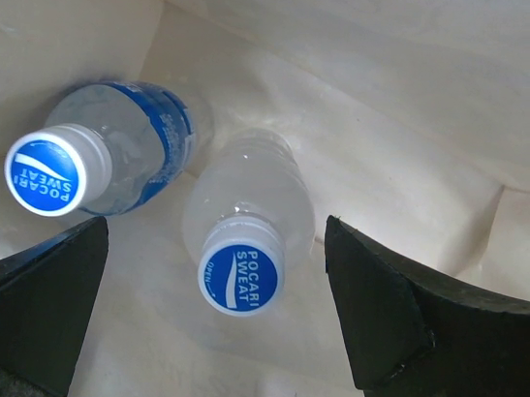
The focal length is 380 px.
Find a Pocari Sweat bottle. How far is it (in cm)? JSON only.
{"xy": [115, 141], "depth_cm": 15.2}
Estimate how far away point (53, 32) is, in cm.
13.4
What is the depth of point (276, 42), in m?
0.274
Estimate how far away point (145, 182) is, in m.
0.172
